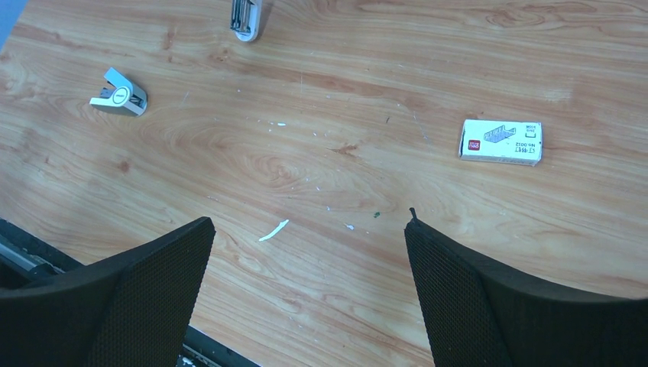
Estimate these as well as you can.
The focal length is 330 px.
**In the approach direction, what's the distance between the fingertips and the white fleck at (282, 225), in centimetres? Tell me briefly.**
About 8.5 centimeters, forward only.

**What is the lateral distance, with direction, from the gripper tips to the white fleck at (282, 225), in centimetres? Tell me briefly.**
From here, 3.0 centimeters to the left.

